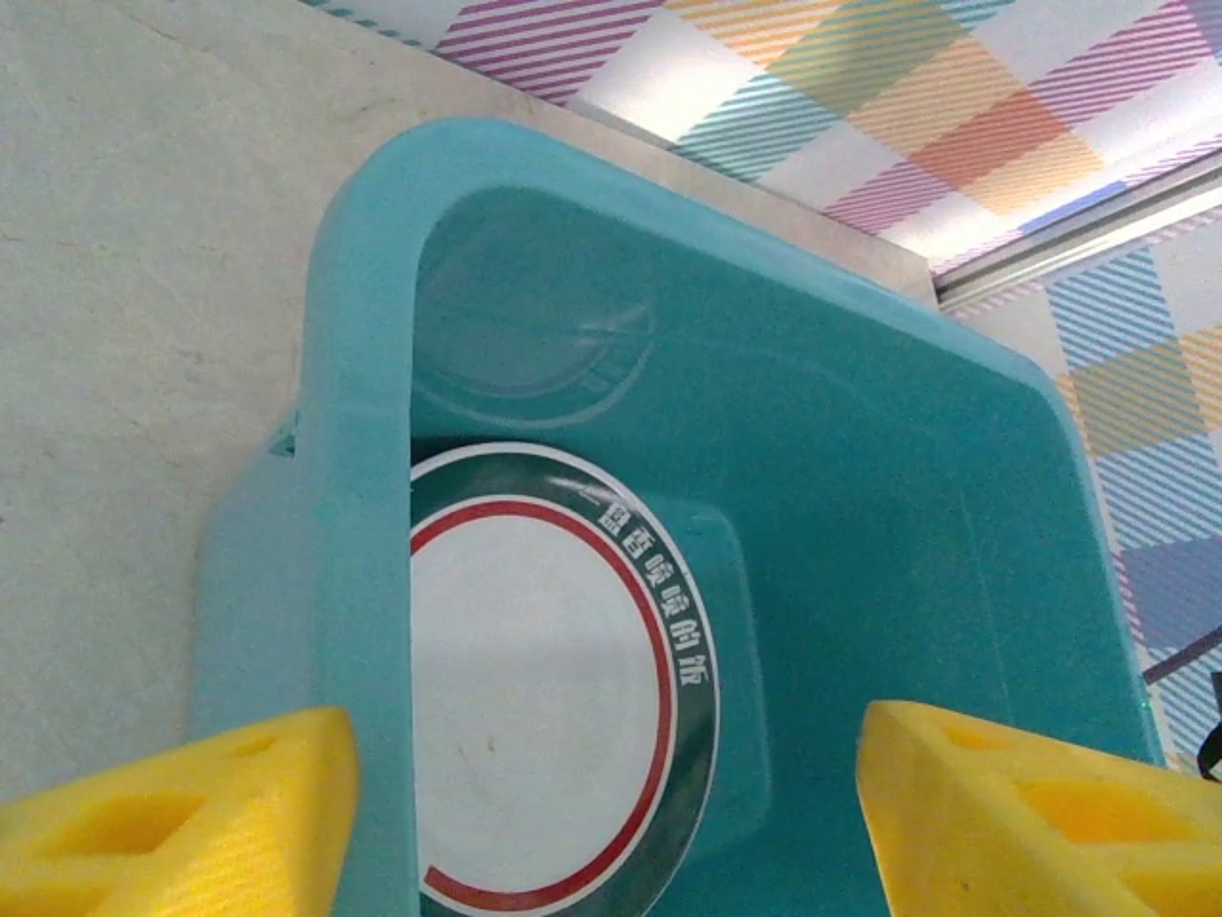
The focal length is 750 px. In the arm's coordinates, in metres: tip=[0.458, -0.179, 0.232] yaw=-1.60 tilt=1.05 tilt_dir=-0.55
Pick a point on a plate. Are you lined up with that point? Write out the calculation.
Plate: pixel (566, 660)
Where the gripper would land, going straight down: (177, 761)
Gap right in the image ≈ 0.124 m
Gap up in the image ≈ 0.039 m
Image right, in the arm's axes = (cos(yaw), sin(yaw)) = (cos(-1.60), sin(-1.60)) = (-0.029, -1.000)
Image up, in the arm's axes = (-sin(yaw), cos(yaw)) = (1.000, -0.029)
Move = gap right × image right + gap up × image up = 0.124 × (-0.029, -1.000) + 0.039 × (1.000, -0.029) = (0.035, -0.125) m
Target = tip + move = (0.458, -0.179) + (0.035, -0.125) = (0.493, -0.304) m
Length of the move = √(0.035² + (-0.125)²) = 0.130 m
Lined up (within 0.02 m)? 0.130 ≥ 0.02, so no
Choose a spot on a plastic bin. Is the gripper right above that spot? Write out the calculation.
Plastic bin: pixel (863, 476)
Where the gripper would land, going straight down: (177, 761)
Gap right in the image ≈ 0.249 m
Gap up in the image ≈ 0.127 m
Image right, in the arm's axes = (cos(yaw), sin(yaw)) = (cos(-1.60), sin(-1.60)) = (-0.029, -1.000)
Image up, in the arm's axes = (-sin(yaw), cos(yaw)) = (1.000, -0.029)
Move = gap right × image right + gap up × image up = 0.249 × (-0.029, -1.000) + 0.127 × (1.000, -0.029) = (0.120, -0.253) m
Target = tip + move = (0.458, -0.179) + (0.120, -0.253) = (0.578, -0.432) m
Length of the move = √(0.120² + (-0.253)²) = 0.280 m
Lined up (within 0.02 m)? 0.280 ≥ 0.02, so no
